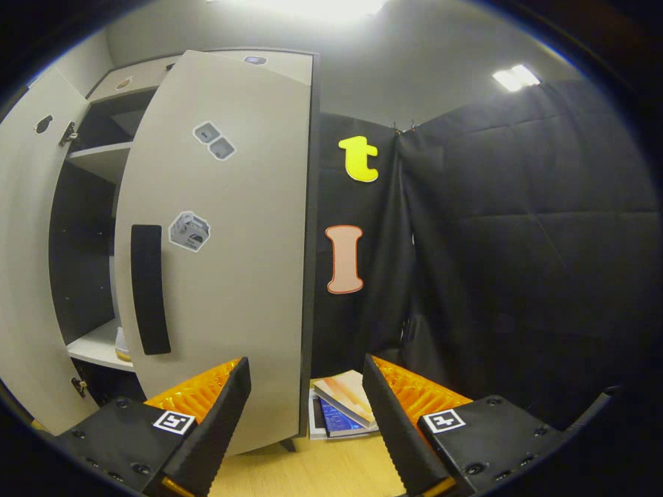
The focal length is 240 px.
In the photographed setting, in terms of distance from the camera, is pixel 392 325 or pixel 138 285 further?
pixel 392 325

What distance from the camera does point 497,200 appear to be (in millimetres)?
651

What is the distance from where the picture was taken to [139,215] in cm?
20.6

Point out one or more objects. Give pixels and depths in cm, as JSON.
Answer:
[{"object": "white shoe", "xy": [121, 345], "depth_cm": 26.8}]

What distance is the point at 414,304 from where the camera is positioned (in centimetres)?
101.4

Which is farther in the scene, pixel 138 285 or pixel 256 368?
pixel 256 368

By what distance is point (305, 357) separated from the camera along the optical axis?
336mm

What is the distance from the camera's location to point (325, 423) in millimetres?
443

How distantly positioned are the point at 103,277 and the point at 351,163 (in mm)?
1065

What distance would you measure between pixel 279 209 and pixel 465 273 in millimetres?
764

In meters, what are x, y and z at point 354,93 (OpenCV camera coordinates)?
(0.167, -1.023, 1.100)

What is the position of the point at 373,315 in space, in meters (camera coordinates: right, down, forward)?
(0.188, 0.327, 0.987)

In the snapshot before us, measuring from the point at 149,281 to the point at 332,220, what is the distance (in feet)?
2.607

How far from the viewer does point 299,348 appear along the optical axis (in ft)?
1.085

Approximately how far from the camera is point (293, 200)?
1.069ft

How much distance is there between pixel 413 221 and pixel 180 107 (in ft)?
3.326

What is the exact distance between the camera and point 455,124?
80.3cm

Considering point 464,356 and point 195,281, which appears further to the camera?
point 464,356
